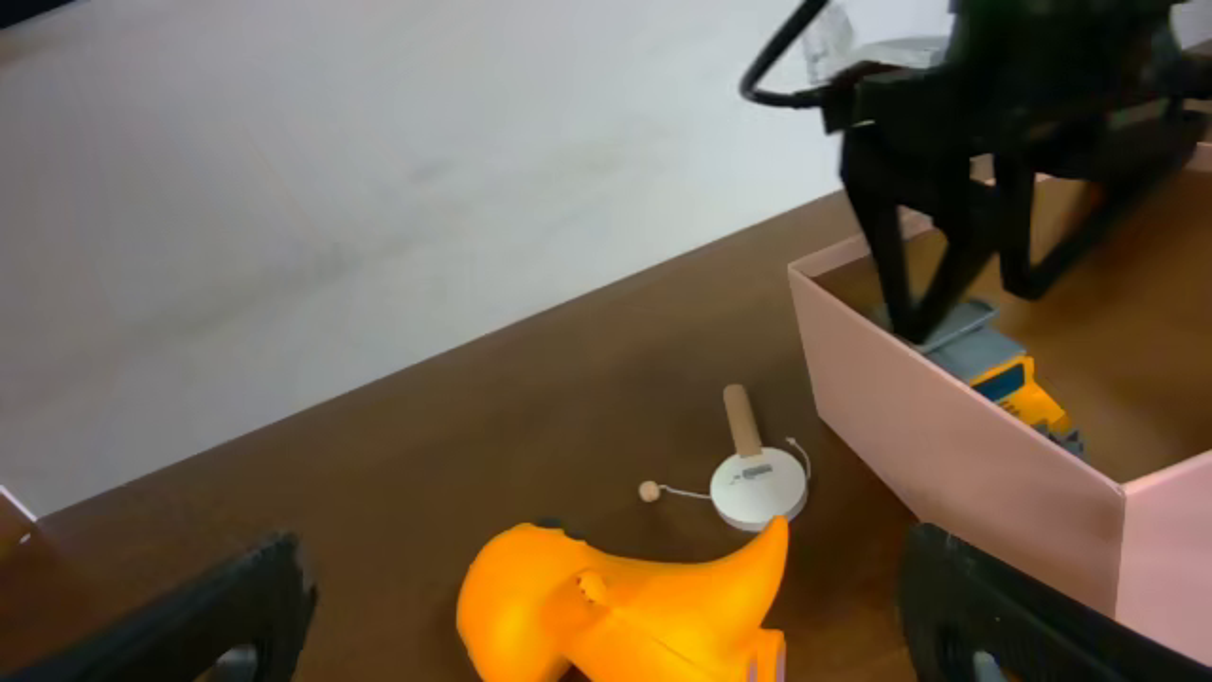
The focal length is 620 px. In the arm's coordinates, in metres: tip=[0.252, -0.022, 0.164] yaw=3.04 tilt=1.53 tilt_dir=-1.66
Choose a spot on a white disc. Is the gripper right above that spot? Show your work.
White disc: at (760, 484)
Going straight down, the gripper lands: below the image
Offset right in the image ≈ 0.029 m
Offset up in the image ≈ 0.180 m
Image right, in the arm's axes = (cos(yaw), sin(yaw)) = (cos(3.04), sin(3.04)) = (-0.995, 0.101)
Image up, in the arm's axes = (-sin(yaw), cos(yaw)) = (-0.101, -0.995)
Move = offset right × image right + offset up × image up = 0.029 × (-0.995, 0.101) + 0.180 × (-0.101, -0.995) = (-0.047, -0.176) m
Goal = tip + move = (0.252, -0.022) + (-0.047, -0.176) = (0.205, -0.198) m
Length of the move = √((-0.047)² + (-0.176)²) = 0.182 m
Lined up (within 0.02 m)? 0.182 ≥ 0.02, so no
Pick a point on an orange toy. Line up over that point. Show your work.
Orange toy: at (650, 622)
Going straight down, the gripper lands: below the image
Offset right in the image ≈ -0.023 m
Offset up in the image ≈ 0.075 m
Image right, in the arm's axes = (cos(yaw), sin(yaw)) = (cos(3.04), sin(3.04)) = (-0.995, 0.101)
Image up, in the arm's axes = (-sin(yaw), cos(yaw)) = (-0.101, -0.995)
Move = offset right × image right + offset up × image up = -0.023 × (-0.995, 0.101) + 0.075 × (-0.101, -0.995) = (0.015, -0.077) m
Goal = tip + move = (0.252, -0.022) + (0.015, -0.077) = (0.267, -0.099) m
Length of the move = √(0.015² + (-0.077)²) = 0.078 m
Already lined up (within 0.02 m)? 0.078 ≥ 0.02, so no
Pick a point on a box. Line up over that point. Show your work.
Box: at (1101, 523)
Going straight down, the gripper lands: below the image
Offset right in the image ≈ 0.113 m
Offset up in the image ≈ 0.055 m
Image right, in the arm's axes = (cos(yaw), sin(yaw)) = (cos(3.04), sin(3.04)) = (-0.995, 0.101)
Image up, in the arm's axes = (-sin(yaw), cos(yaw)) = (-0.101, -0.995)
Move = offset right × image right + offset up × image up = 0.113 × (-0.995, 0.101) + 0.055 × (-0.101, -0.995) = (-0.118, -0.043) m
Goal = tip + move = (0.252, -0.022) + (-0.118, -0.043) = (0.134, -0.065) m
Length of the move = √((-0.118)² + (-0.043)²) = 0.126 m
Already lined up (within 0.02 m)? 0.126 ≥ 0.02, so no
